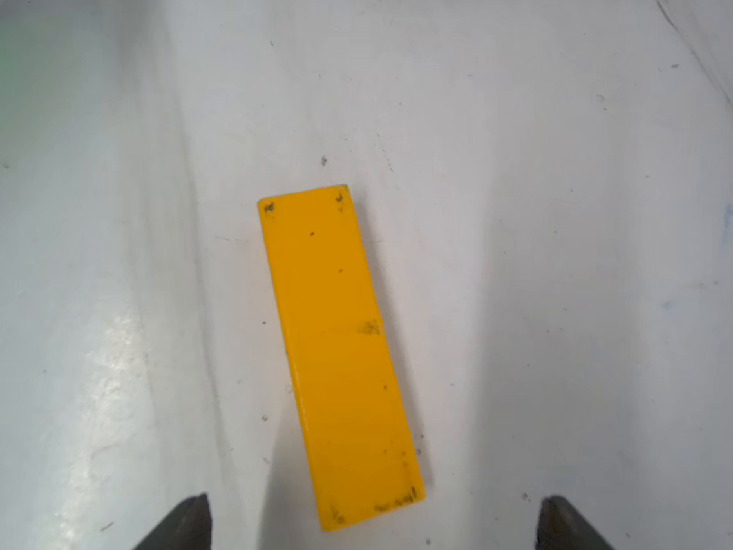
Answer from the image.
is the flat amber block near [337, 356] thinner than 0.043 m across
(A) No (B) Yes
B
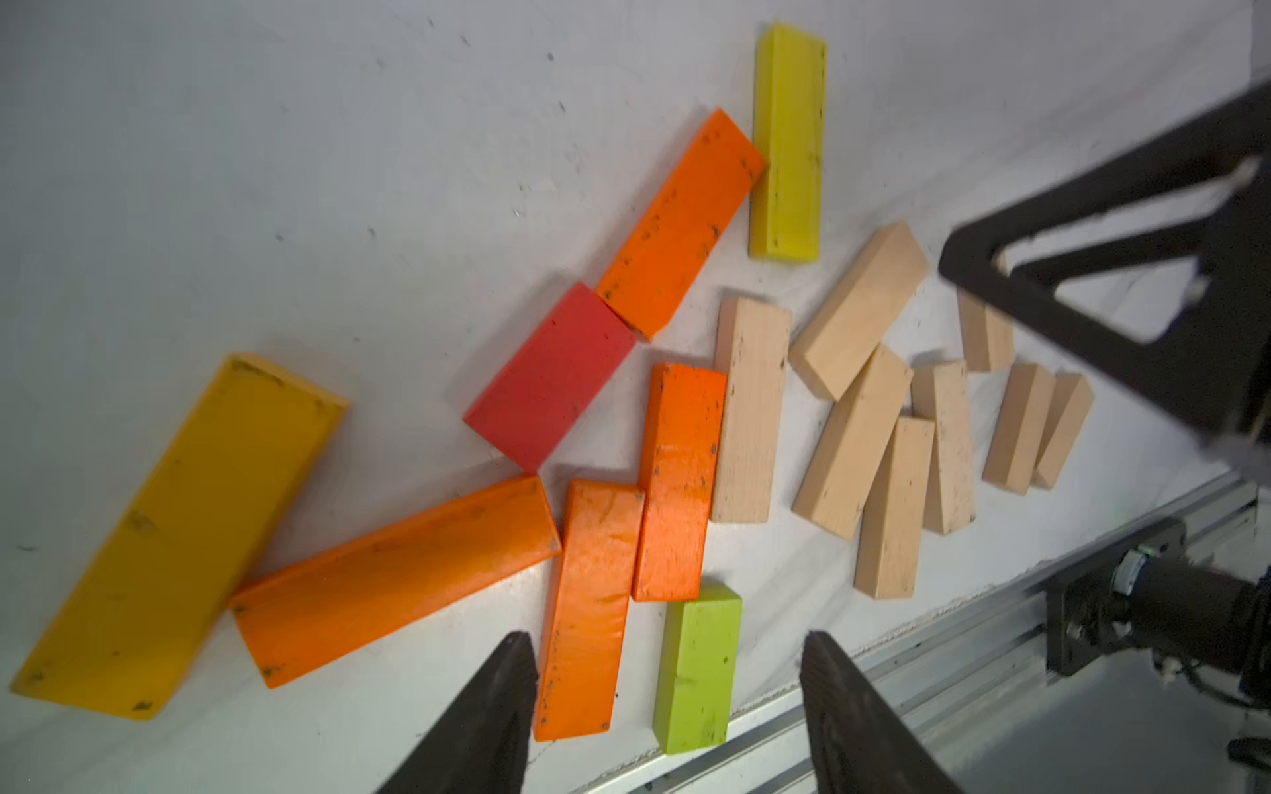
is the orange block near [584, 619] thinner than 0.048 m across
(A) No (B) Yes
B
